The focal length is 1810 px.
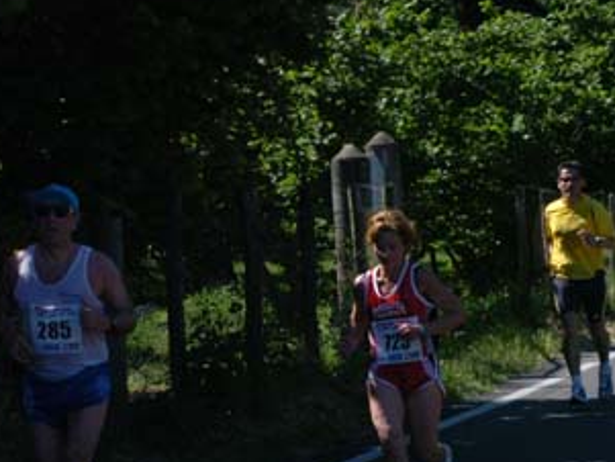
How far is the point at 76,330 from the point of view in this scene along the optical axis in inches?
303

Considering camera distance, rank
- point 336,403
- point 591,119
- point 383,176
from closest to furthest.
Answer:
point 336,403 < point 383,176 < point 591,119

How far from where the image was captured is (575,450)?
1120cm

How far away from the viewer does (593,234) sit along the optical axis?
47.9 feet

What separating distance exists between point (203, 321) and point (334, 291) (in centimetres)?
491

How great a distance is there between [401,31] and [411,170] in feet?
11.5

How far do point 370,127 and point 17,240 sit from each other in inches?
395

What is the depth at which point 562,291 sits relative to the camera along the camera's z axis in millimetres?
14795

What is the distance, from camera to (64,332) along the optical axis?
303 inches

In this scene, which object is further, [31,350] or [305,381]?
[305,381]

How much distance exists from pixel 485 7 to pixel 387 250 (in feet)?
73.8

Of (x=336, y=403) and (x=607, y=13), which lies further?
(x=607, y=13)

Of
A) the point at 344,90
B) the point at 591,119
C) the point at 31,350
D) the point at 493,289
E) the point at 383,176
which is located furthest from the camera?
the point at 591,119

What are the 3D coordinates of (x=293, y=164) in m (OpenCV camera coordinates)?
(-0.14, -0.68, 18.45)

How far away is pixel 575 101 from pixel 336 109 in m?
9.16

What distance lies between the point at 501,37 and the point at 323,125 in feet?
31.6

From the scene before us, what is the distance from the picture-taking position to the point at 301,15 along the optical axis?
9.80 metres

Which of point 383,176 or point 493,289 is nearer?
point 383,176

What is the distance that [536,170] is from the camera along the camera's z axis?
26.8m

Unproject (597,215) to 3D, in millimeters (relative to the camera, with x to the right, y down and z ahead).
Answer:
(2366, -126, 14679)

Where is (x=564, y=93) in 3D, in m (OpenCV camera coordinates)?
(3.99, -2.14, 27.95)

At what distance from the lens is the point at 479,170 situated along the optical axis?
24025mm

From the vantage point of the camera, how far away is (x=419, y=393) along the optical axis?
28.5 ft
